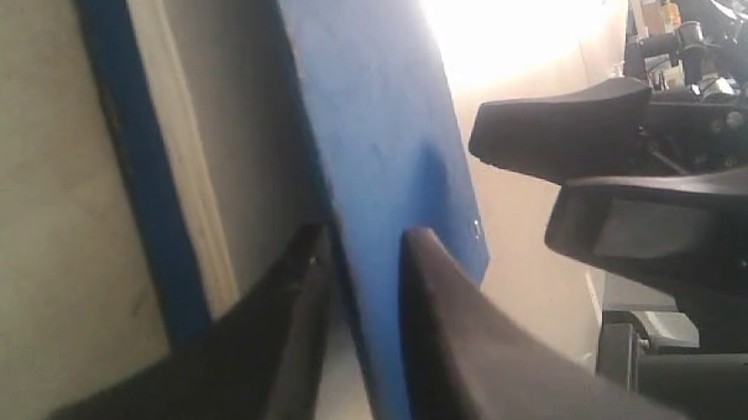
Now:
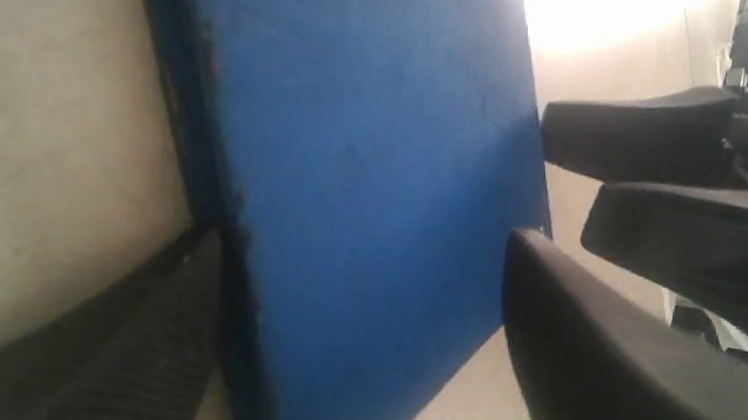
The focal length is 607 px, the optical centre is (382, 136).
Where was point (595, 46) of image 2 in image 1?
[503, 67]
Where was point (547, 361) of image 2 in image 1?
on the gripper
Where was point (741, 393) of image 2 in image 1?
on the gripper
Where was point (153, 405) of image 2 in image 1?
on the gripper
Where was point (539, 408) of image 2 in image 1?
on the gripper
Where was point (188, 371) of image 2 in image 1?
on the gripper
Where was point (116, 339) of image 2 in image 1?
on the gripper
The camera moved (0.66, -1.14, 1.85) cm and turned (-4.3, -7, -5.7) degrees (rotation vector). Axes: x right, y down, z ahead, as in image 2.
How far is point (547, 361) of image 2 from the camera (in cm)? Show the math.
Match in image 1: it moves with the camera, so can't triangulate
Depth by eye ≈ 10.0 cm
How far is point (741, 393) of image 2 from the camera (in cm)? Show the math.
Match in image 1: it moves with the camera, so can't triangulate
Depth by eye ≈ 6.5 cm
